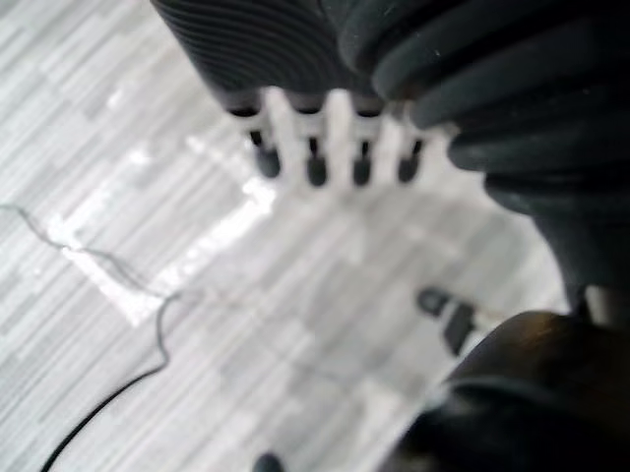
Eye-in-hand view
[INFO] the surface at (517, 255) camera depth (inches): 22
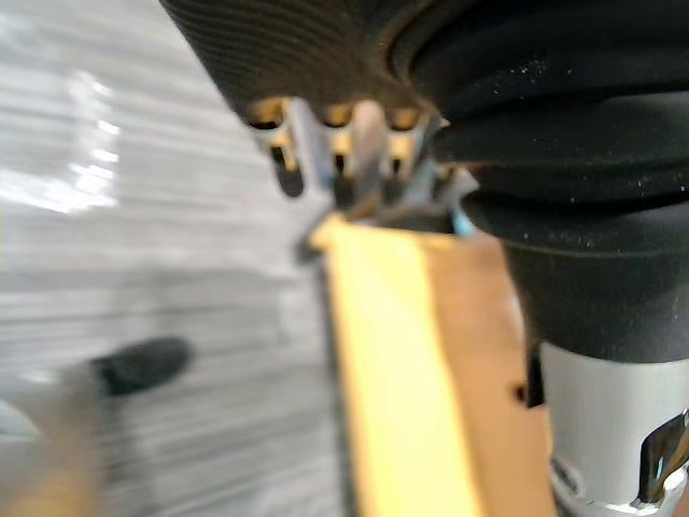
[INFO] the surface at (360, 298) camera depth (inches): 17
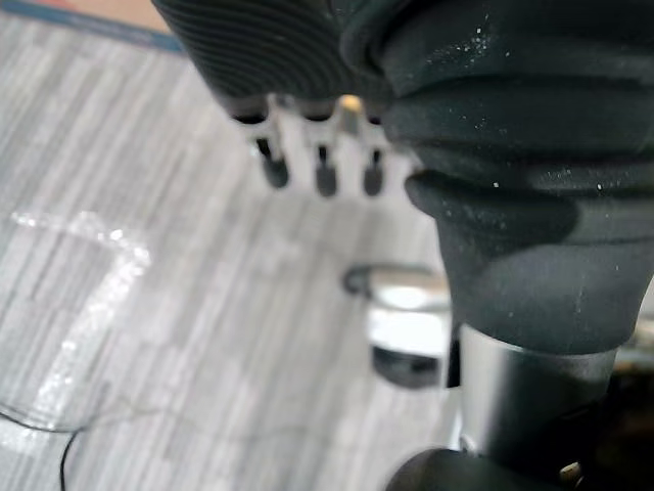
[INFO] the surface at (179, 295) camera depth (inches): 22
